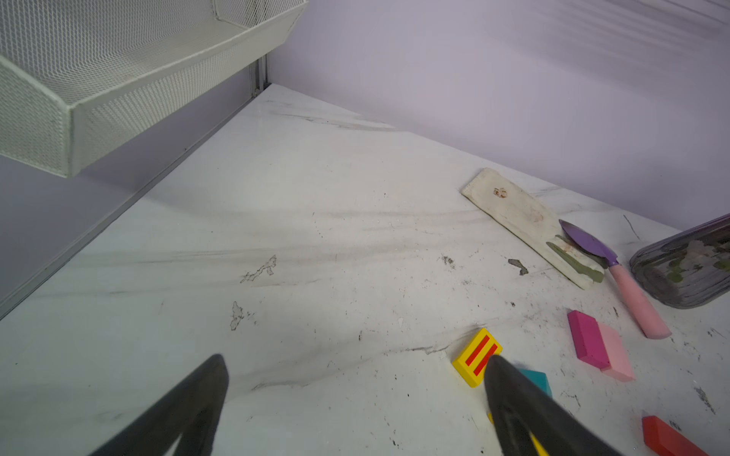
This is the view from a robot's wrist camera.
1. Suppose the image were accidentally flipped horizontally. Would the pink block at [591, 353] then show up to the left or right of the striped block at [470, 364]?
left
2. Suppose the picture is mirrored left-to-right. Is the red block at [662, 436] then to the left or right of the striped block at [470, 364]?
left
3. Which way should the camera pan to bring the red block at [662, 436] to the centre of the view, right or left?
right
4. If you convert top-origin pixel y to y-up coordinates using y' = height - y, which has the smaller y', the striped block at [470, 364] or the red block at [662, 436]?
the red block
